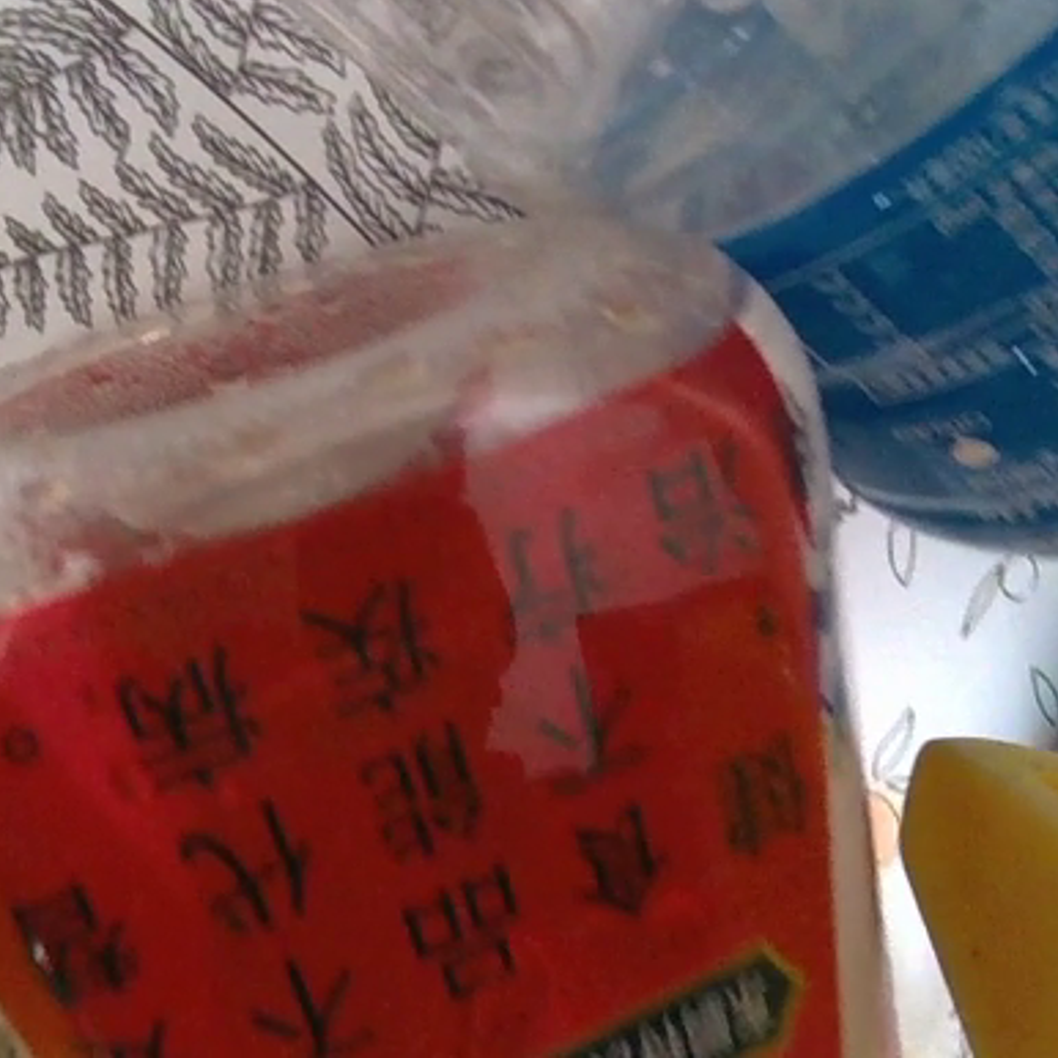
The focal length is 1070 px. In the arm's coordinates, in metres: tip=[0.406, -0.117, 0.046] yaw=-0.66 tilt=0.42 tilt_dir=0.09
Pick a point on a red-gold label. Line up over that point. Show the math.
Red-gold label: at (437, 768)
Spot straight below the gripper: (324, 662)
Gap right in the image ≈ -0.010 m, after correcting for the viewing angle (in raw pixels, the point is right of the landing spot)
Gap up in the image ≈ 0.023 m, after correcting for the viewing angle (in raw pixels, the point is below the landing spot)
Image right, in the arm's axes = (cos(yaw), sin(yaw)) = (cos(-0.66), sin(-0.66)) = (0.790, -0.613)
Image up, in the arm's axes = (-sin(yaw), cos(yaw)) = (0.613, 0.790)
Move = gap right × image right + gap up × image up = -0.010 × (0.790, -0.613) + 0.023 × (0.613, 0.790) = (0.006, 0.024) m
New position = tip + move = (0.406, -0.117) + (0.006, 0.024) = (0.412, -0.093) m
Distance to move = √(0.006² + 0.024²) = 0.025 m
Lined up to begin with (within 0.02 m)? 0.025 ≥ 0.02, so no
